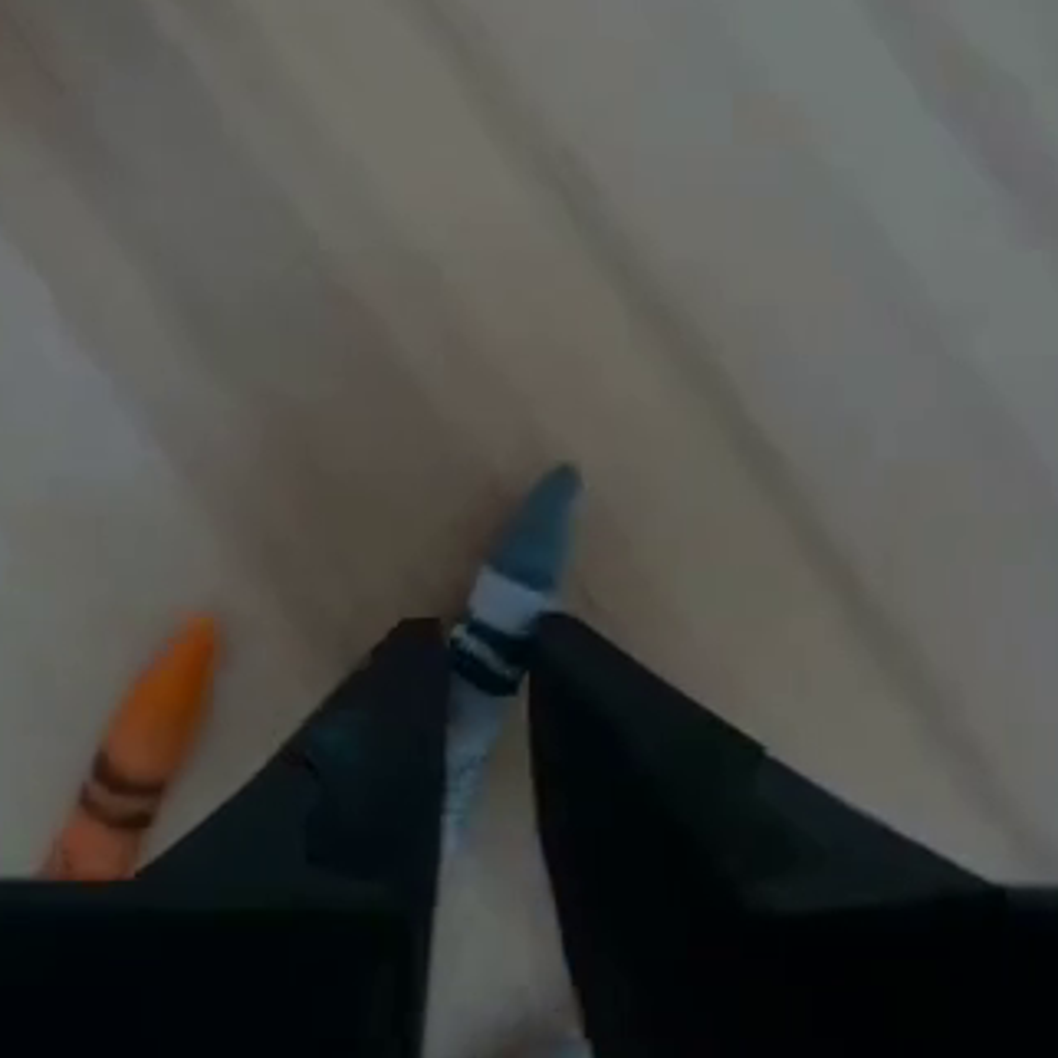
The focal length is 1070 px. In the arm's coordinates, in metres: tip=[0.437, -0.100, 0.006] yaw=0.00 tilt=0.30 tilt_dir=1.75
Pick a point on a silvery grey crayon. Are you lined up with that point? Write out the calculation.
Silvery grey crayon: pixel (510, 579)
Spot straight below the gripper: (485, 641)
Error right in the image ≈ 0.002 m
Error up in the image ≈ 0.008 m
Image right, in the arm's axes = (cos(yaw), sin(yaw)) = (cos(0.00), sin(0.00)) = (1.000, 0.000)
Image up, in the arm's axes = (-sin(yaw), cos(yaw)) = (0.000, 1.000)
Move = error right × image right + error up × image up = 0.002 × (1.000, 0.000) + 0.008 × (0.000, 1.000) = (0.002, 0.008) m
Goal = tip + move = (0.437, -0.100) + (0.002, 0.008) = (0.439, -0.092) m
Distance to move = √(0.002² + 0.008²) = 0.008 m
Lined up (within 0.02 m)? 0.008 < 0.02, so yes
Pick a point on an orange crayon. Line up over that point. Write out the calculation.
Orange crayon: pixel (136, 750)
Spot straight below the gripper: (485, 641)
Error right in the image ≈ -0.038 m
Error up in the image ≈ -0.012 m
Image right, in the arm's axes = (cos(yaw), sin(yaw)) = (cos(0.00), sin(0.00)) = (1.000, 0.000)
Image up, in the arm's axes = (-sin(yaw), cos(yaw)) = (0.000, 1.000)
Move = error right × image right + error up × image up = -0.038 × (1.000, 0.000) + (-0.012) × (0.000, 1.000) = (-0.038, -0.012) m
Goal = tip + move = (0.437, -0.100) + (-0.038, -0.012) = (0.399, -0.112) m
Distance to move = √((-0.038)² + (-0.012)²) = 0.040 m
Lined up before moving (within 0.02 m)? 0.040 ≥ 0.02, so no
